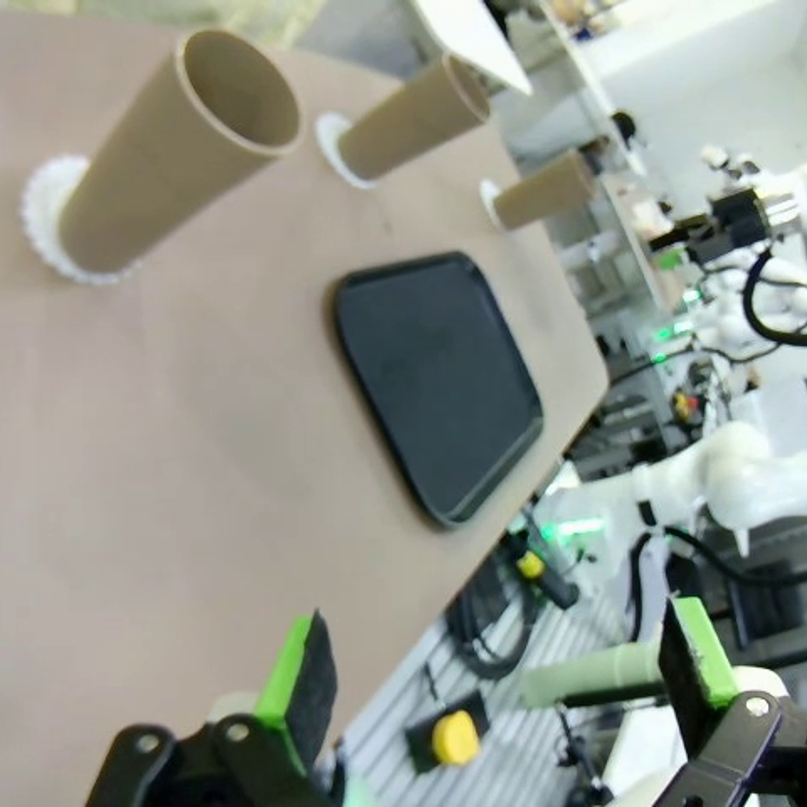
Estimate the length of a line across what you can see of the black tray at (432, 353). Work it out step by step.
True size ≈ 26.3 cm
Edges: (391, 265), (495, 486)
Apparent size = √((495 - 391)² + (486 - 265)²) = 244 px
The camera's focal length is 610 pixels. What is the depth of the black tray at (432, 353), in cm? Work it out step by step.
Distance from the camera = focal length · true size / apparent size = 610 · 26.3 / 244 = 65.8 cm
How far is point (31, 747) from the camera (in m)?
0.221
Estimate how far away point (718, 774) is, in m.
0.074
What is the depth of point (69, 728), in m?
0.243
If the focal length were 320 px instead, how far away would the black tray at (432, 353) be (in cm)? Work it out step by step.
Distance from the camera = focal length · true size / apparent size = 320 · 26.3 / 244 = 34.5 cm
